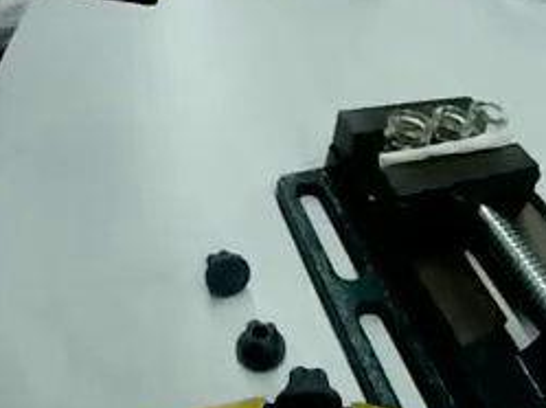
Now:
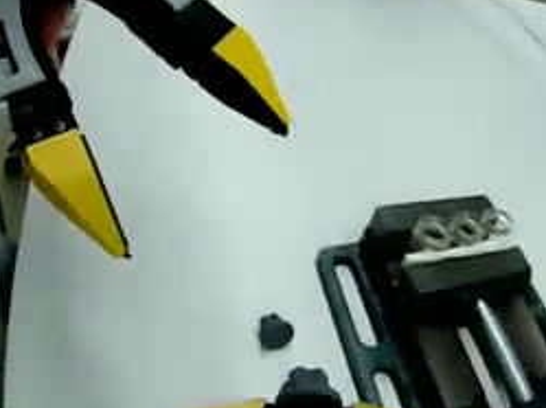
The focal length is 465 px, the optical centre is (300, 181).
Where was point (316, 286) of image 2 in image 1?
[276, 217]
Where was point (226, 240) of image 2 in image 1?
[170, 180]
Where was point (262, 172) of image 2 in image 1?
[208, 116]
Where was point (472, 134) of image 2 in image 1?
[448, 64]
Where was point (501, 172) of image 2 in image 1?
[485, 96]
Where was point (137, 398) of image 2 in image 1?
[58, 365]
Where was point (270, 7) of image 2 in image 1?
out of view
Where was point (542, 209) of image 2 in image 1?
[538, 129]
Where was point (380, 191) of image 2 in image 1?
hidden
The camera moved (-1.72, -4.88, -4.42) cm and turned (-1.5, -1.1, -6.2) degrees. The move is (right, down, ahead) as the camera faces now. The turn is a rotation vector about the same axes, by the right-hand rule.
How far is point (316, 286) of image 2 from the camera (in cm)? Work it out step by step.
Same point in image 1: (276, 217)
Lens distortion: small
Without the rotation = (276, 217) rotated by (1.5, 1.1, 6.2) degrees = (282, 202)
Shift in y = 202 - 286 = -84 px
Pixels from centre = 202 - 181 = 21 px
Depth = (focal length × move down - pixels from centre × move ahead) / shift = (465 × (-4.88) - 21 × (-4.42)) / (-84) = (-2269.2 - (-92.82)) / (-84) = -2176.38 / (-84) = 25.9 cm
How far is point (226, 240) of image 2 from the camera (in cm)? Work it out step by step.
Same point in image 1: (170, 180)
Lens distortion: small
Without the rotation = (170, 180) rotated by (1.5, 1.1, 6.2) degrees = (181, 154)
Shift in y = 154 - 240 = -86 px
Pixels from centre = 154 - 181 = -27 px
Depth = (focal length × move down - pixels from centre × move ahead) / shift = (465 × (-4.88) - (-27) × (-4.42)) / (-86) = (-2269.2 - 119.34) / (-86) = -2388.54 / (-86) = 27.8 cm
